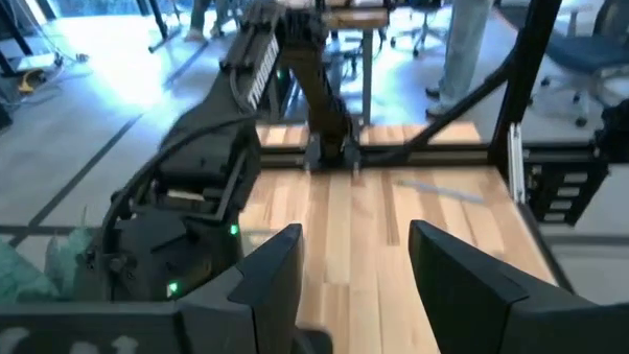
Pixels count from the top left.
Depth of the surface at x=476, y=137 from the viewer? Close to 81.4 centimetres.
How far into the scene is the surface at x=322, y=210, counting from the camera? 67.2 centimetres or so.
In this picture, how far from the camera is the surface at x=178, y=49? I'd estimate 389.4 centimetres.
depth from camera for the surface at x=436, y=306 Roughly 8.5 centimetres.
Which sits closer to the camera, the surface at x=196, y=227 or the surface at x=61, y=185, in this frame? The surface at x=196, y=227 is the nearer one.
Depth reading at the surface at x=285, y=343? Its depth is about 8.2 centimetres.
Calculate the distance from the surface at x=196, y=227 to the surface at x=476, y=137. approx 75.9 centimetres
